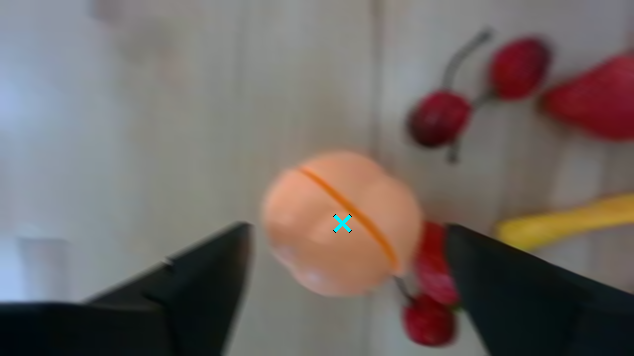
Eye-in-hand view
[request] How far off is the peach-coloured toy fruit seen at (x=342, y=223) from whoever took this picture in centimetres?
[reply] approx. 10.0 cm
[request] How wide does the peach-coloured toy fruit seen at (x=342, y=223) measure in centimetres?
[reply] approx. 5.3 cm
